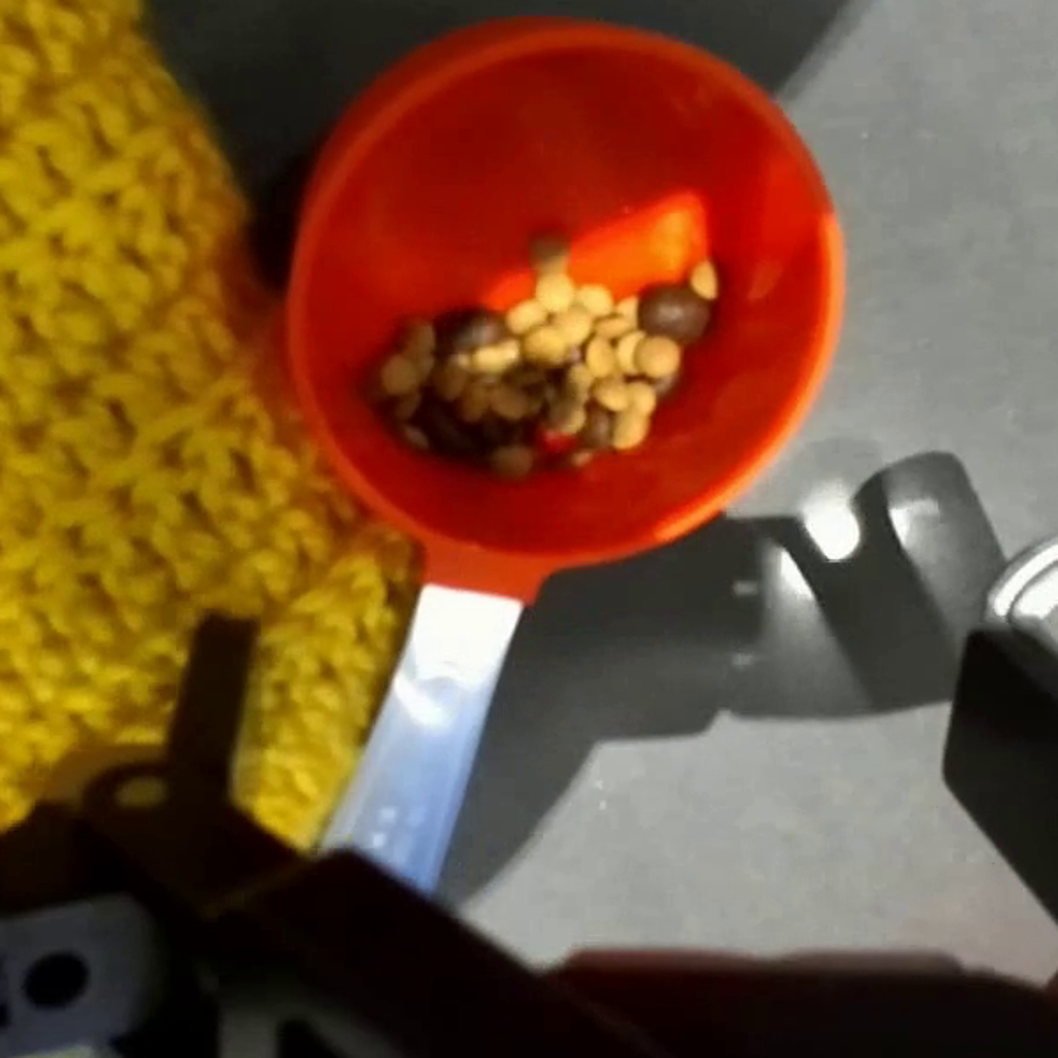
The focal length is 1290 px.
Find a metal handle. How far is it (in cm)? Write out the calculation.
Position in the image: (394, 822)
Opposite edges: (380, 709), (476, 748)
Size in pixels = √((476 − 380)² + (748 − 709)²) = 104 px
Real size ≈ 1.4 cm
Distance from the camera = focal length × real size / size in pixels = 1290 × 1.4 / 104 = 17.4 cm
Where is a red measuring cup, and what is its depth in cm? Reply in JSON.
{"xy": [573, 129], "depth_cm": 15.4}
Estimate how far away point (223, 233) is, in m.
0.16
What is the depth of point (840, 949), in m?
0.21
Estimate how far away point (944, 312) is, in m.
0.19
